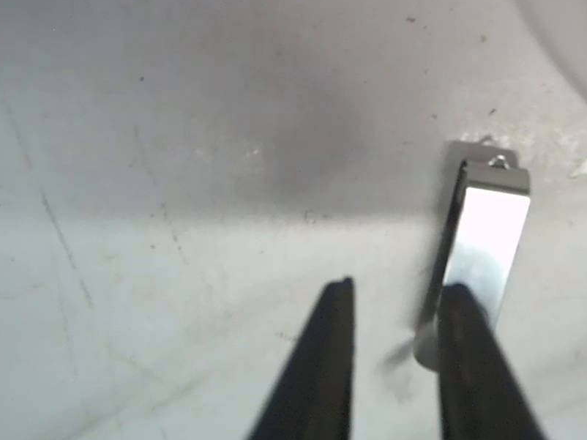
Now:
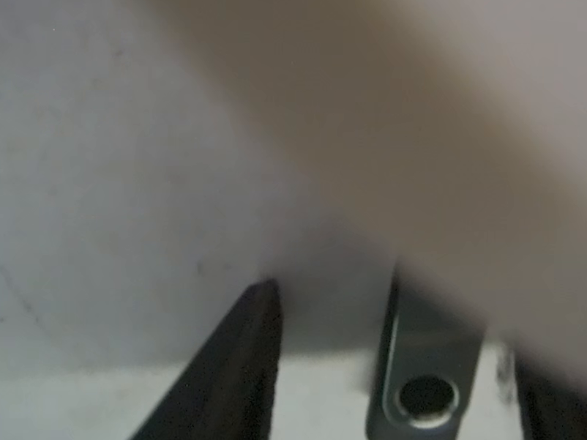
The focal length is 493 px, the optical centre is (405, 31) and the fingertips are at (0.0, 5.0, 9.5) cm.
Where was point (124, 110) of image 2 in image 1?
[275, 91]
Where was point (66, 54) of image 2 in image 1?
[243, 49]
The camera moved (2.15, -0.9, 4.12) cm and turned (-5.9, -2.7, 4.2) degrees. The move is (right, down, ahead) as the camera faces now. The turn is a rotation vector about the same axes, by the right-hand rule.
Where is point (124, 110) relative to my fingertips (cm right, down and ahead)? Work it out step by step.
Match in image 1: (275, 91)
Lens distortion: small
Without the rotation = (275, 91) rotated by (5.9, 2.7, -4.2) degrees = (303, 48)
Shift in x = 303 - 124 = 179 px
Pixels from centre = 303 - 405 = -102 px
Depth = (focal length * move right - pixels from centre * move ahead) / shift = (493 * 2.15 - (-102) * 4.12) / 179 = (1059.95 - (-420.24)) / 179 = 1480.19 / 179 = 8.3 cm
Right of the camera = (x - centre x) * depth / focal length = (124 - 405) * 8.3 / 493 = -4.7 cm
Down from the camera = (y - centre y) * depth / focal length = (110 - 31) * 8.3 / 493 = 1.3 cm
From the fingertips = (right, down, depth) - fingertips = (-4.7, 1.3, 8.3) - (0.0, 5.0, 9.5) = (-4.7, -3.7, -1.2) cm
Would closing now pinch that exact spot? no
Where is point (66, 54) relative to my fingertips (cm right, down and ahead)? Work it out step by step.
Match in image 1: (243, 49)
Lens distortion: small
Without the rotation = (243, 49) rotated by (5.9, 2.7, -4.2) degrees = (268, 9)
Shift in x = 268 - 66 = 202 px
Pixels from centre = 268 - 405 = -137 px
Depth = (focal length * move right - pixels from centre * move ahead) / shift = (493 * 2.15 - (-137) * 4.12) / 202 = (1059.95 - (-564.44)) / 202 = 1624.39 / 202 = 8.0 cm
Right of the camera = (x - centre x) * depth / focal length = (66 - 405) * 8.0 / 493 = -5.5 cm
Down from the camera = (y - centre y) * depth / focal length = (54 - 31) * 8.0 / 493 = 0.4 cm
From the fingertips = (right, down, depth) - fingertips = (-5.5, 0.4, 8.0) - (0.0, 5.0, 9.5) = (-5.5, -4.6, -1.5) cm
Would closing now pinch that exact spot? no
